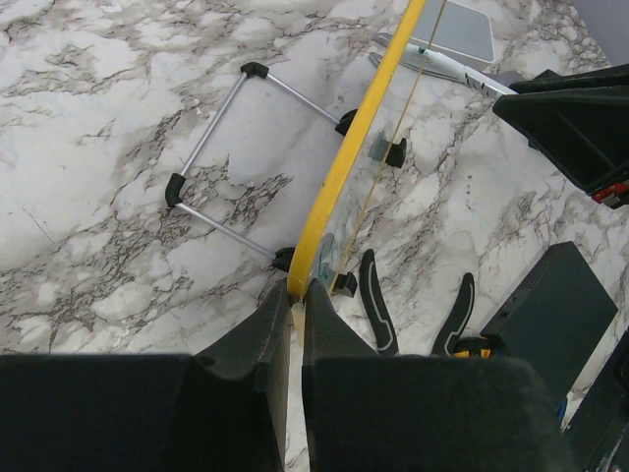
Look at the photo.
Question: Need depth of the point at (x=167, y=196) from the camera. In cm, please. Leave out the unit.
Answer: 29.6

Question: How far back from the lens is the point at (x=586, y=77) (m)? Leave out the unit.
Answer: 0.232

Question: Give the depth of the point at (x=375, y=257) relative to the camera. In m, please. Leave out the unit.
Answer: 0.356

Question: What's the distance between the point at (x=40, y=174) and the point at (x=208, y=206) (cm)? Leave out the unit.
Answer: 11.7

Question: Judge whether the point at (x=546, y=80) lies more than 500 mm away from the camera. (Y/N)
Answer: N.

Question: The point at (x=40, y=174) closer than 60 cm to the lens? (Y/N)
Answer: Y.

